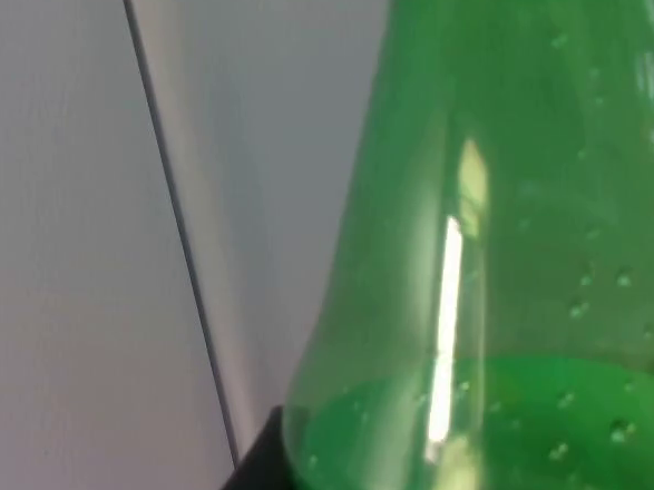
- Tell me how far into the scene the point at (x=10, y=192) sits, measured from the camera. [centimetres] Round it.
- I'd estimate 23 centimetres.
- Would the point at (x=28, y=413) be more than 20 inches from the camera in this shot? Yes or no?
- No.
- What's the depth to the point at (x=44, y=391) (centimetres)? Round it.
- 25 centimetres.
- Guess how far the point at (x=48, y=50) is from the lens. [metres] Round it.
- The depth is 0.23 metres.
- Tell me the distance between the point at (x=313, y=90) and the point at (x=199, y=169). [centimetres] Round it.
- About 6 centimetres.
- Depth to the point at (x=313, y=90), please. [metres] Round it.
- About 0.27 metres.
